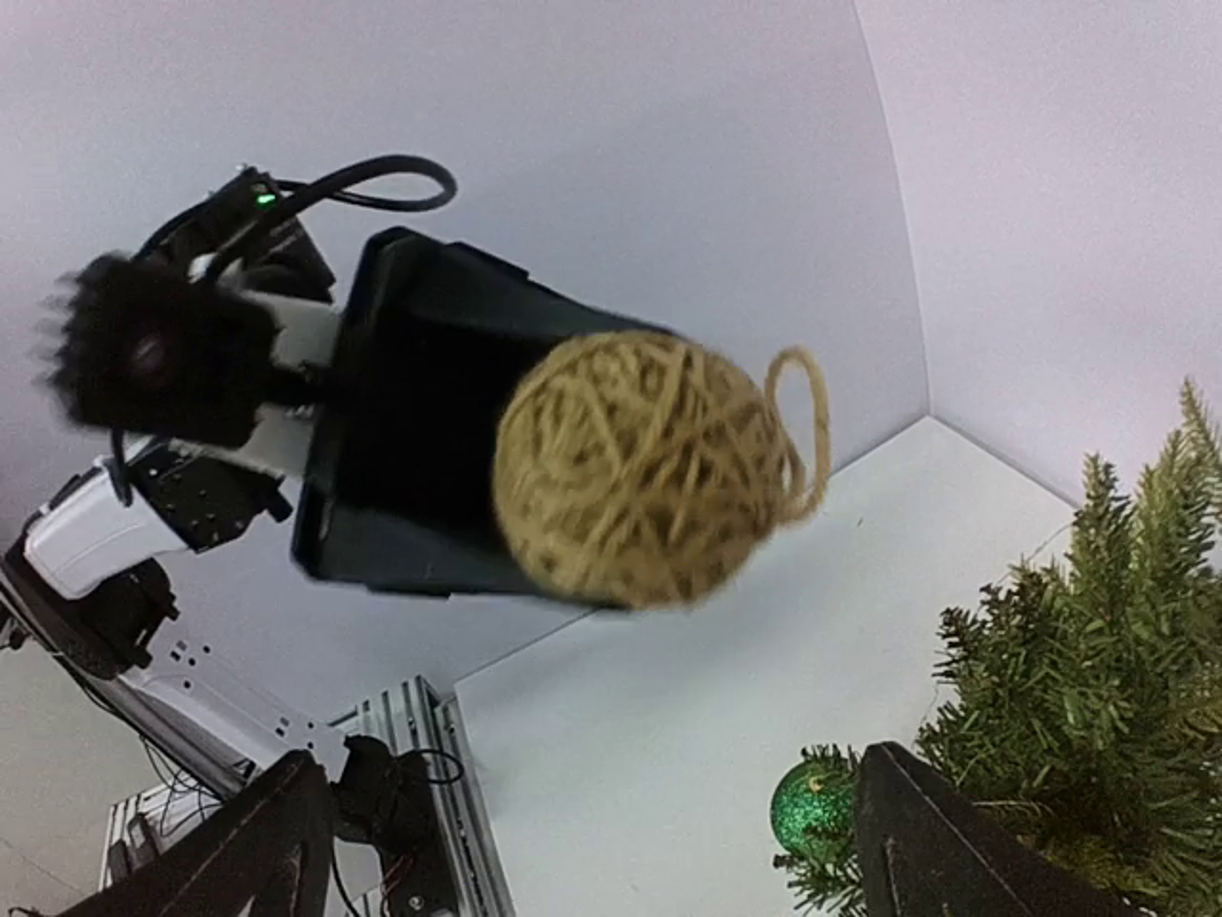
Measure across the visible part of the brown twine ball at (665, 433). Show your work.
Physical size ≈ 4.7 cm
Edges: (647, 604), (676, 338)
Size in pixels = √((676 − 647)² + (604 − 338)²) = 268 px
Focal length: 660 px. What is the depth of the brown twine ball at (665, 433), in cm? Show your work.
Distance from the camera = focal length × physical size / size in pixels = 660 × 4.7 / 268 = 11.6 cm
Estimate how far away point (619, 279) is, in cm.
59.7
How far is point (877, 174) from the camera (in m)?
0.633
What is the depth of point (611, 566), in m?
0.108
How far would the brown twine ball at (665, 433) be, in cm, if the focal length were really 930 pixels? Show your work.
Distance from the camera = focal length × physical size / size in pixels = 930 × 4.7 / 268 = 16.3 cm
